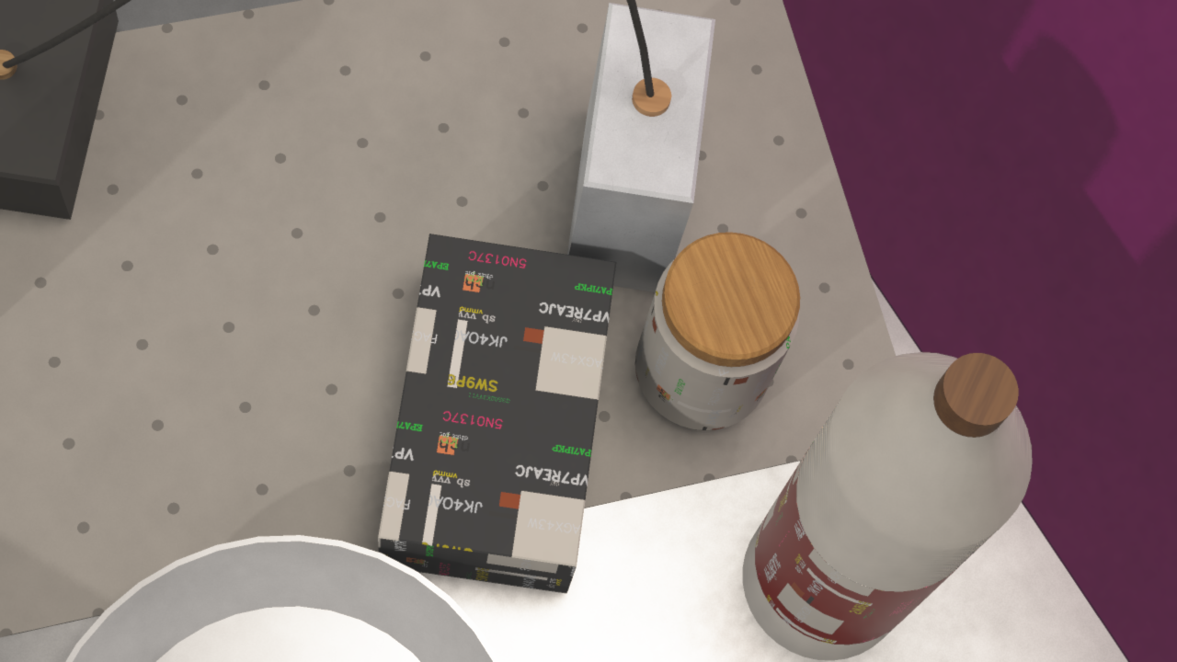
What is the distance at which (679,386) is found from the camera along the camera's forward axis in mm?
1059

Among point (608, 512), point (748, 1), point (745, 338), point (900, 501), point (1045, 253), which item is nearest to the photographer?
point (900, 501)

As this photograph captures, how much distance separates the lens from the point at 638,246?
3.553 ft

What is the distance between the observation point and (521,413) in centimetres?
104.5

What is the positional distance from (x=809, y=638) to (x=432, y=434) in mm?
218

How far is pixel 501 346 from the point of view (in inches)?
41.63

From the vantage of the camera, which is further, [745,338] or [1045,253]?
[1045,253]

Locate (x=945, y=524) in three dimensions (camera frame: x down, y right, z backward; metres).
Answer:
(0.081, 0.149, -0.851)

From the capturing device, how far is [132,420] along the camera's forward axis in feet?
3.565

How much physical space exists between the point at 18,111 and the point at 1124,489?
2.610 feet

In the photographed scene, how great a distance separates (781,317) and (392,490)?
0.698 ft

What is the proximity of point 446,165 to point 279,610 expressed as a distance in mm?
269

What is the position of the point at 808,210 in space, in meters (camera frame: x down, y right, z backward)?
(-0.069, 0.126, -1.167)

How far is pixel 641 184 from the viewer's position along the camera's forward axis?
102.3 cm

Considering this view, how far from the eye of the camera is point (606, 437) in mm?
1107

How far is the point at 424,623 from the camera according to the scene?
1039 mm

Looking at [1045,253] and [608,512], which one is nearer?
[608,512]
